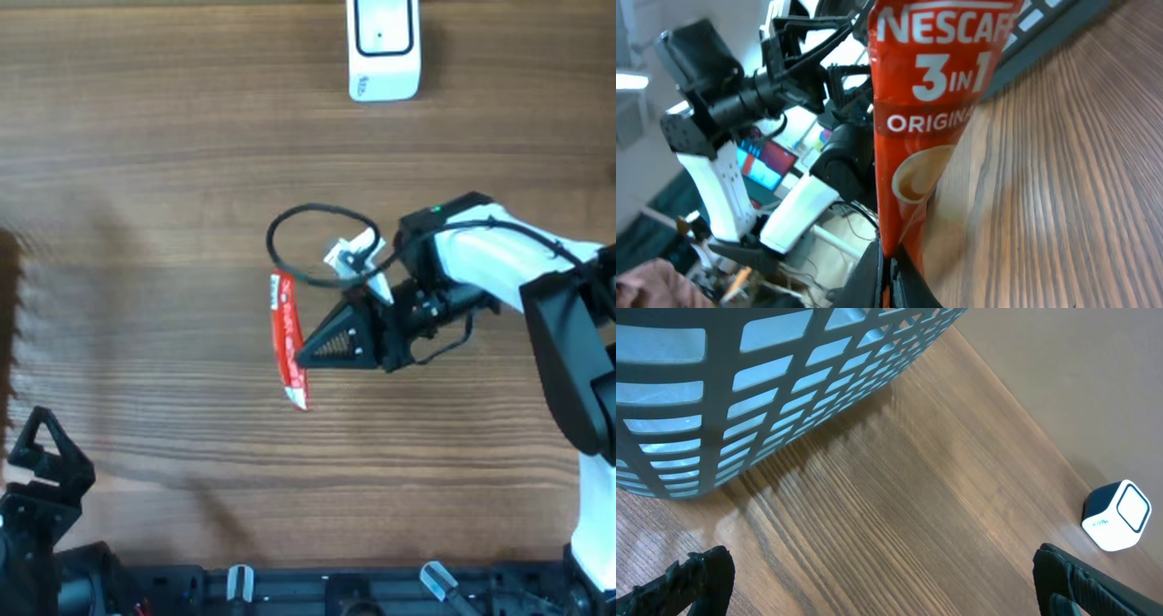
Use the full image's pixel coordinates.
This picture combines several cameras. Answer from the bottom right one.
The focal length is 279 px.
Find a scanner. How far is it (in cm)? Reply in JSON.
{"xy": [1117, 514], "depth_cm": 52.7}
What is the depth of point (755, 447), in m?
0.213
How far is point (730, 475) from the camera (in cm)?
24.0
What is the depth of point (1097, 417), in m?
0.587
